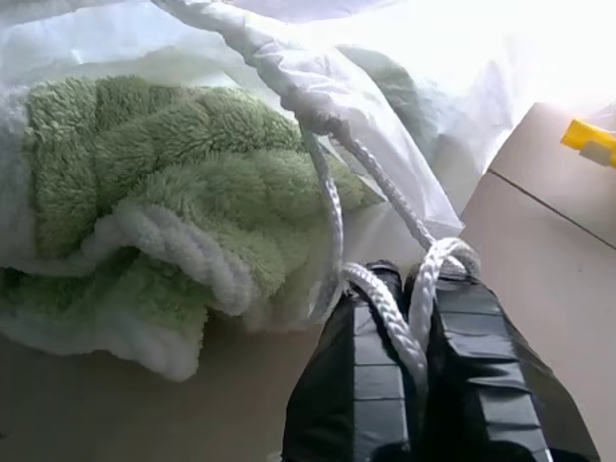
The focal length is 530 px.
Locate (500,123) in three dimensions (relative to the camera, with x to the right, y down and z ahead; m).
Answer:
(0.073, -0.041, 0.200)

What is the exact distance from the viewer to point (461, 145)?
17.0 cm

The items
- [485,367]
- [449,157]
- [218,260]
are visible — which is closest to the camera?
[485,367]

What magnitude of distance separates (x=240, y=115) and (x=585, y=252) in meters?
0.165

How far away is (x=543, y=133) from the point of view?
27.4cm

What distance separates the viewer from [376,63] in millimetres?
178

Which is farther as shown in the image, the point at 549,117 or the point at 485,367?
the point at 549,117

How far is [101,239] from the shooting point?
4.99 inches

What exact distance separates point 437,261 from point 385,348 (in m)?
0.018

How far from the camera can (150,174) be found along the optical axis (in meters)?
0.126

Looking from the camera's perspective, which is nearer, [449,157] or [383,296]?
[383,296]

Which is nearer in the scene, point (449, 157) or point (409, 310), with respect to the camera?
point (409, 310)

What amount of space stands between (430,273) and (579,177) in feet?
0.702

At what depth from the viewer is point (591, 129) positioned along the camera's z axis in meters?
0.260

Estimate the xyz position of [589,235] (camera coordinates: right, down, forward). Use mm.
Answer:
(123, 2, 225)

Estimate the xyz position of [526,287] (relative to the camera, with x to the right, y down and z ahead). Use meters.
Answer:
(0.087, 0.022, 0.207)

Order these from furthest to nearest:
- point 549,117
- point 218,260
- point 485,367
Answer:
point 549,117, point 218,260, point 485,367

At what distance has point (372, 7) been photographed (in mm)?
241

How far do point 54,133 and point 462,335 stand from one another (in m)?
0.100

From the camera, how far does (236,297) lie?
0.385 ft

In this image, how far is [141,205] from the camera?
12.3cm

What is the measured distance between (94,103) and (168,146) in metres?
0.020
